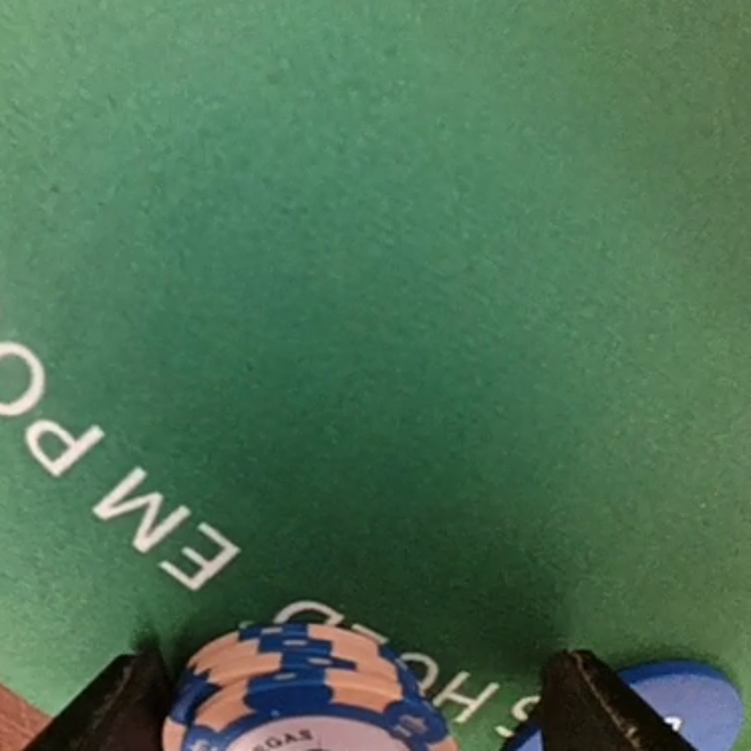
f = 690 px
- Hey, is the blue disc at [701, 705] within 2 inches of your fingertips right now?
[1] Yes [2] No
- 2
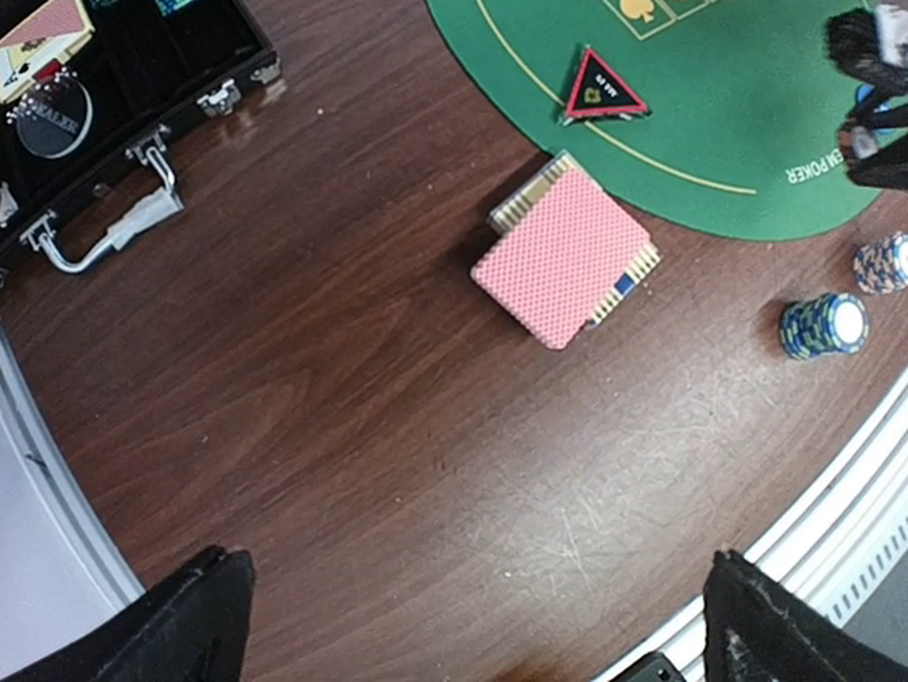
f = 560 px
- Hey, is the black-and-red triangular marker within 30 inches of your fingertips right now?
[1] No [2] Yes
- 2
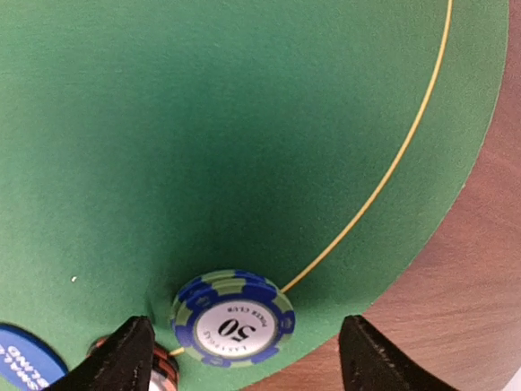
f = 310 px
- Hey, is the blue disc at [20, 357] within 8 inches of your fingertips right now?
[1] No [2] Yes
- 2
